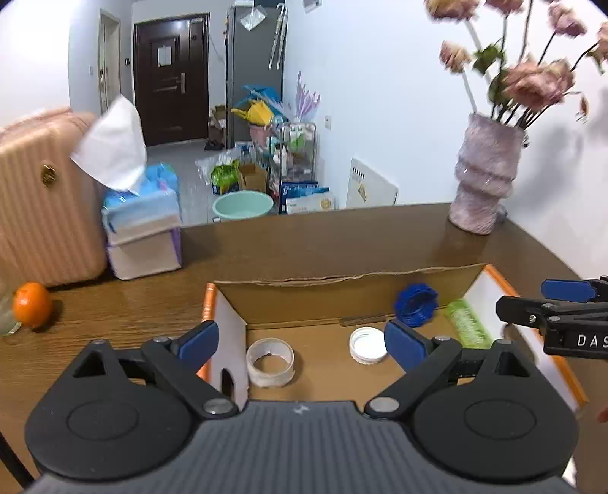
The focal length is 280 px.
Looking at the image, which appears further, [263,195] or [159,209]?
[263,195]

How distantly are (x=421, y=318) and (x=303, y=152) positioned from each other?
1.780 m

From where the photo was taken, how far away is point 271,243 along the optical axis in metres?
0.446

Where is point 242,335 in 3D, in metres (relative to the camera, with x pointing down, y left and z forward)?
(0.082, 0.060, 0.270)

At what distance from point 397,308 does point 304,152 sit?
1.774 metres

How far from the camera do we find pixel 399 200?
44.35 inches

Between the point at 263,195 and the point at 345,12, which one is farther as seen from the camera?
the point at 263,195

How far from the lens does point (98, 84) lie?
2067 millimetres

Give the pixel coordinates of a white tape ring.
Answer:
(270, 361)

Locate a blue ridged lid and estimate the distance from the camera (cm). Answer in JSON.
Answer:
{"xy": [416, 304], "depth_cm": 29.8}

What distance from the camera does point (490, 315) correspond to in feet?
0.926

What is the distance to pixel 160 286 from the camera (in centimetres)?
34.7

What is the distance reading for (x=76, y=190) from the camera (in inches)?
10.06

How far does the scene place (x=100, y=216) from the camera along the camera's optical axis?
0.302 m

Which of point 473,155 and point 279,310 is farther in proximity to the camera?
point 473,155

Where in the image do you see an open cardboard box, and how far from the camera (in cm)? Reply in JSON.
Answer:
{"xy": [342, 300], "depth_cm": 29.7}

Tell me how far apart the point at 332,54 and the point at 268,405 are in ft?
6.130

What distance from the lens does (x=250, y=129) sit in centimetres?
252.5

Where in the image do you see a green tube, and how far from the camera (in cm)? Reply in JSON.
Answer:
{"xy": [467, 322], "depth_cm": 28.3}

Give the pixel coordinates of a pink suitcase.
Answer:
[41, 198]

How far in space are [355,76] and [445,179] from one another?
81.0 cm

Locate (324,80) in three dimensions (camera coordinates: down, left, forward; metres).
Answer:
(-1.125, -0.142, 1.601)

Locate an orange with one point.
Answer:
(31, 304)
